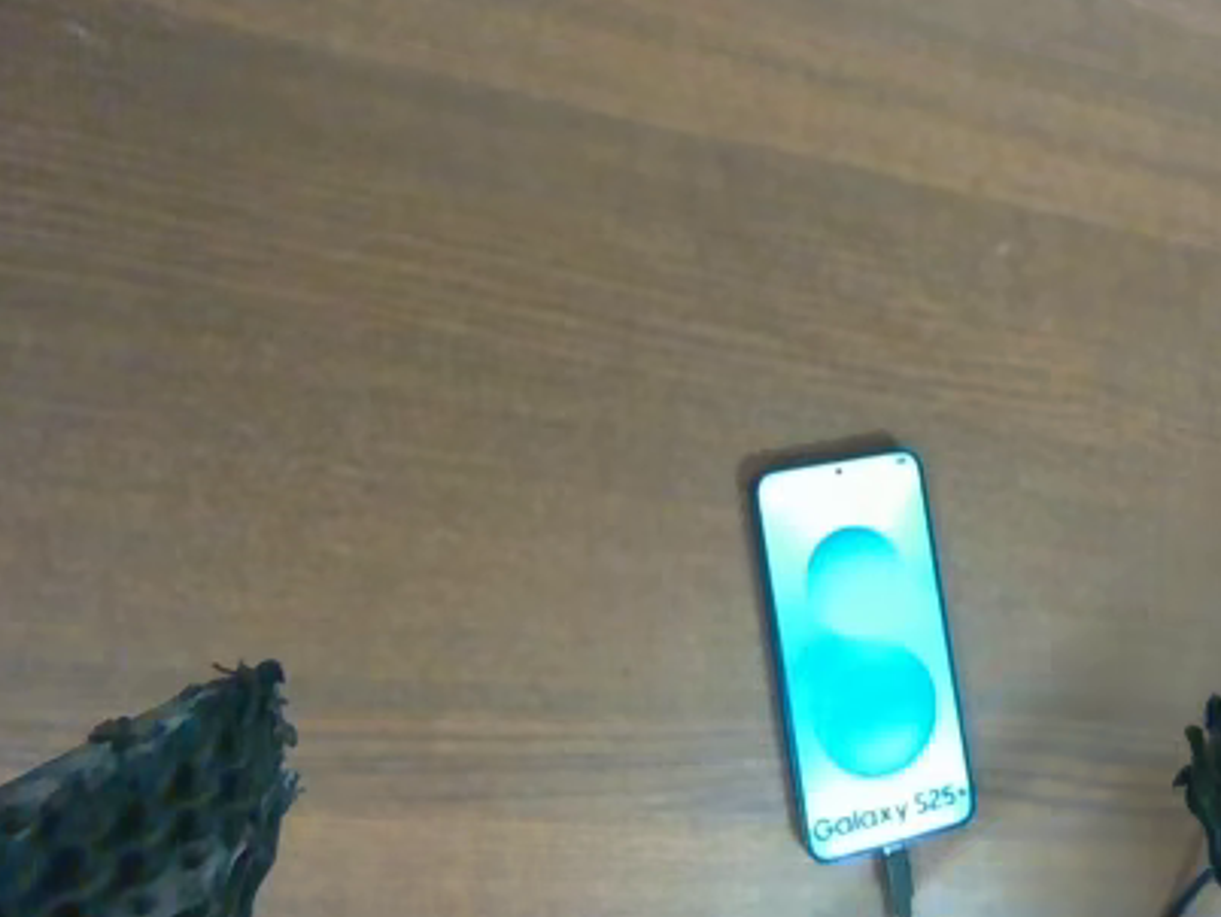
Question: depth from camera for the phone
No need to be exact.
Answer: 403 mm.

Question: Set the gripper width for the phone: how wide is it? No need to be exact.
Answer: 75 mm.

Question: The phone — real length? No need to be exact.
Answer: 158 mm.

